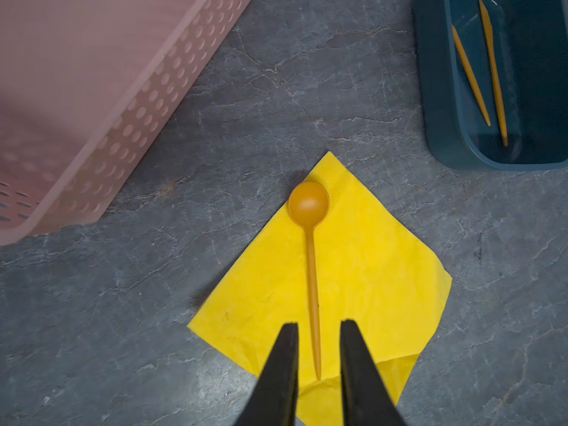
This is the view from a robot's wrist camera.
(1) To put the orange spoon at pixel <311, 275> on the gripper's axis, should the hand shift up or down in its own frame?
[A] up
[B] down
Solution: B
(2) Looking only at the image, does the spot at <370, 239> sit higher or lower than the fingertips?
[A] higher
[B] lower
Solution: A
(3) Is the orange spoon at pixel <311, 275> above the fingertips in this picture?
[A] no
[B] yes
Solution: B
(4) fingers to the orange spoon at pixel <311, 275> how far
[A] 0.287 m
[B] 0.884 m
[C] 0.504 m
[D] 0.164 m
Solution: D
